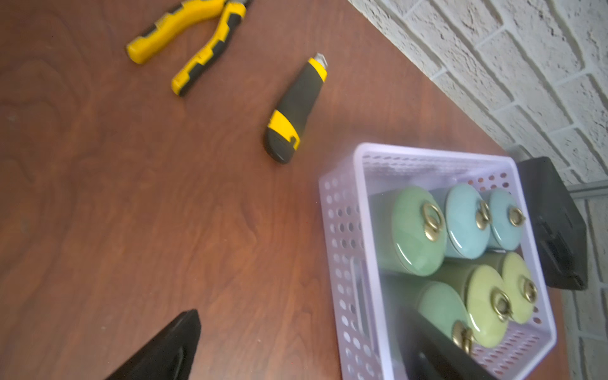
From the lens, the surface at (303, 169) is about 25.1 cm away.
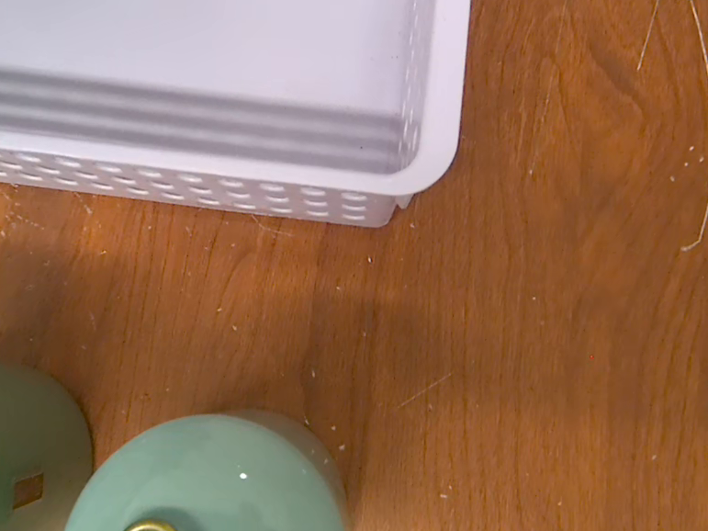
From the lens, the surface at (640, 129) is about 27.5 cm away.
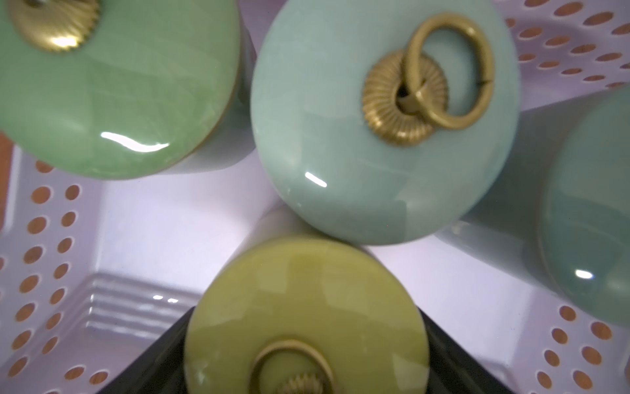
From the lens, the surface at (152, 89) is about 5.8 cm away.
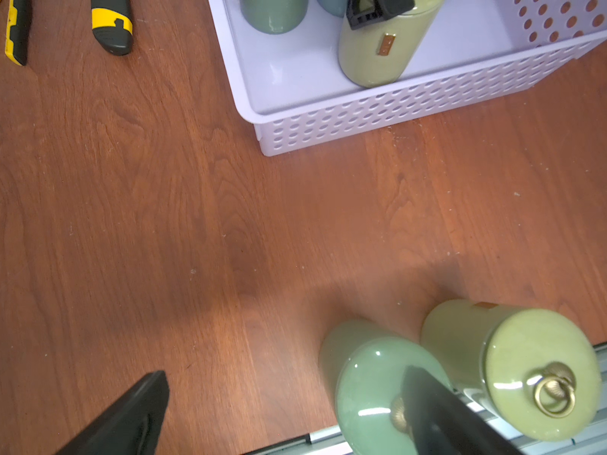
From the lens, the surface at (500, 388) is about 17.4 cm away.
